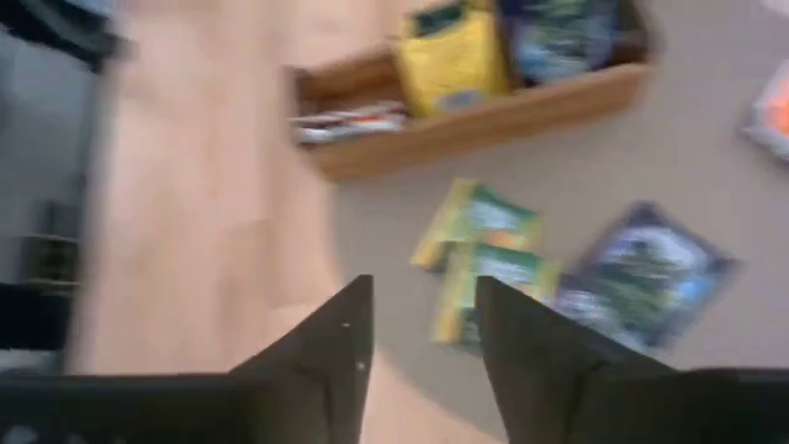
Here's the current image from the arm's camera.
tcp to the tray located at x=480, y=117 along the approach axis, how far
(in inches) About 7.9 in.
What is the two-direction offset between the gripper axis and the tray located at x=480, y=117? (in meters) Move 0.053 m right and 0.027 m up.
